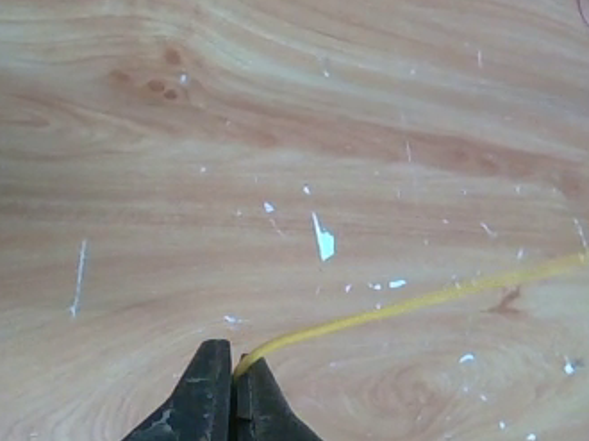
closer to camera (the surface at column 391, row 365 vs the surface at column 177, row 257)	surface at column 177, row 257
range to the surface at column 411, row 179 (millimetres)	284
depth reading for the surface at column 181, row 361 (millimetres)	216
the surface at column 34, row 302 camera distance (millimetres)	186
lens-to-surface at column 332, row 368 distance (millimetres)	257
